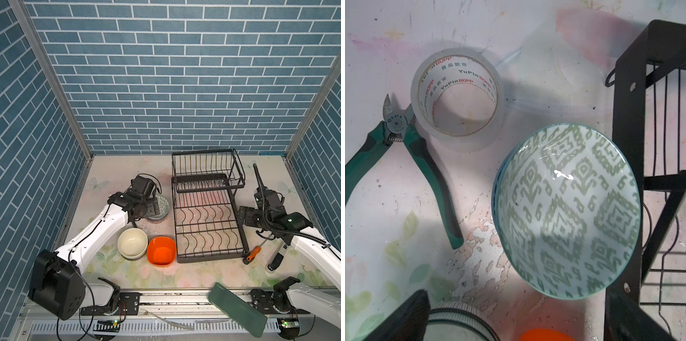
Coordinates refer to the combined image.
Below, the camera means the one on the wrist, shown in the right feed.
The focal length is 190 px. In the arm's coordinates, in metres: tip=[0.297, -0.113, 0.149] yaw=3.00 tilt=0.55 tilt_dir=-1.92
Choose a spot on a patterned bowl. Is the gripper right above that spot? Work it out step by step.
Patterned bowl: pixel (568, 212)
Where the gripper would land: (498, 239)
Gap right in the image ≈ 0.070 m
Gap up in the image ≈ 0.032 m
Image right, in the arm's axes = (cos(yaw), sin(yaw)) = (cos(3.00), sin(3.00)) = (-0.990, 0.141)
Image up, in the arm's axes = (-sin(yaw), cos(yaw)) = (-0.141, -0.990)
Move = gap right × image right + gap up × image up = 0.070 × (-0.990, 0.141) + 0.032 × (-0.141, -0.990) = (-0.074, -0.022) m
Target = tip + move = (0.297, -0.113) + (-0.074, -0.022) = (0.223, -0.135) m
Length of the move = √((-0.074)² + (-0.022)²) = 0.077 m
Lined up (within 0.02 m)? 0.077 ≥ 0.02, so no
